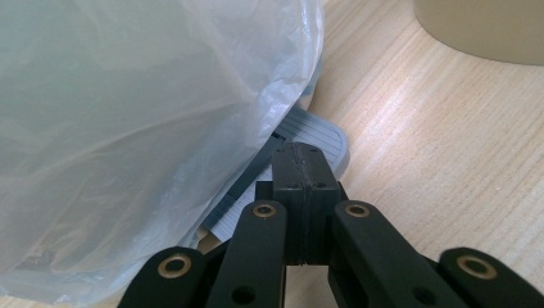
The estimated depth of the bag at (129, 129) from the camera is 6.7 centimeters.
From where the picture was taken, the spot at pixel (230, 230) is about 10.0 centimeters away.
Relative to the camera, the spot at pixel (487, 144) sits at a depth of 10.3 centimeters.
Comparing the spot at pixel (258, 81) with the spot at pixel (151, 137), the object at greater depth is the spot at pixel (258, 81).
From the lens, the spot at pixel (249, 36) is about 8.9 centimeters away.
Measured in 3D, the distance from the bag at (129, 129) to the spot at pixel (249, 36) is 4.8 centimeters.
